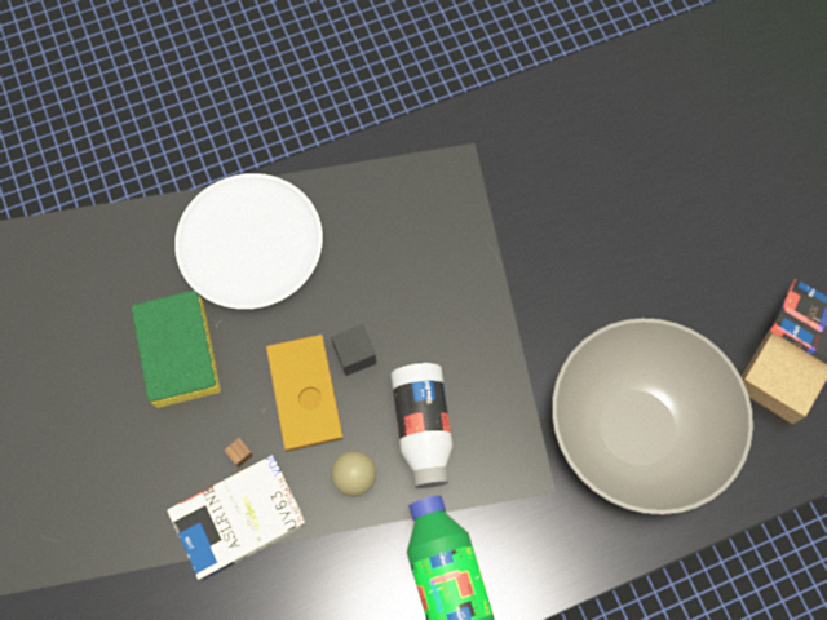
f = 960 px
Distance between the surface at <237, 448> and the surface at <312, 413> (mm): 73 millimeters
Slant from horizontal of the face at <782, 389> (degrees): 0°
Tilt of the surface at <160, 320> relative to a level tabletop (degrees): 0°
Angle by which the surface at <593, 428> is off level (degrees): 14°
